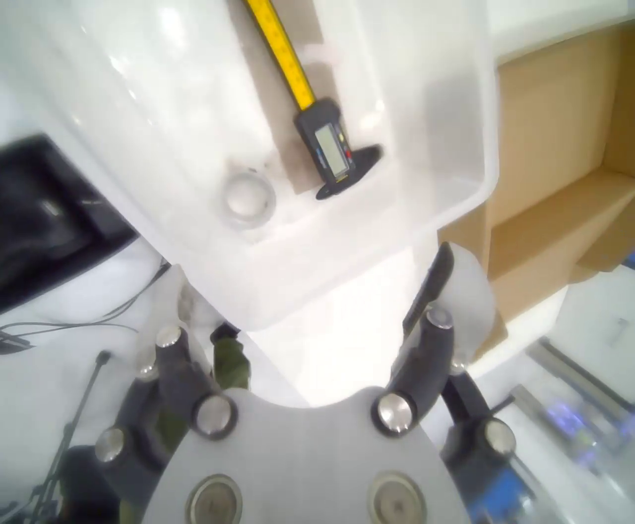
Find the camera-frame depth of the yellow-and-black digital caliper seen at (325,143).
The range from the camera to the yellow-and-black digital caliper seen at (325,143) is 18.9 cm.

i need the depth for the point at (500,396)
The distance between the lens and the point at (500,396) is 336.6 cm.

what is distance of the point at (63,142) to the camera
From the lens, the point at (63,142) is about 15.7 cm away.

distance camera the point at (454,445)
The distance from the camera to the point at (454,445) comes out to 6.7 cm.

